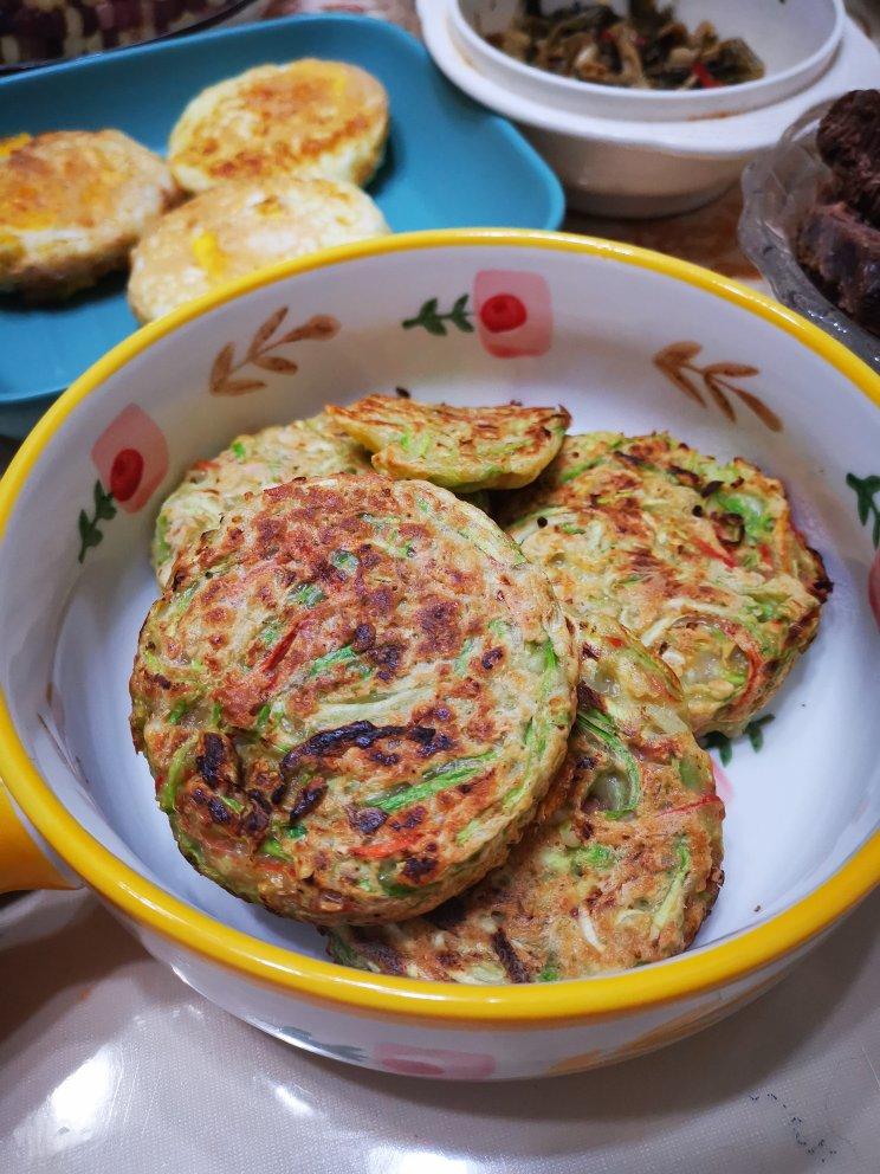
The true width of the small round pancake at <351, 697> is 8.0 cm.
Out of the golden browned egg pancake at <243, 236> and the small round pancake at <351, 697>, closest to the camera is the small round pancake.
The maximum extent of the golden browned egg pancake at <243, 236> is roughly 7.5 cm.
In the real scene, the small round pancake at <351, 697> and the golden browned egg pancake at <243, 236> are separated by 20.9 cm, point to point.
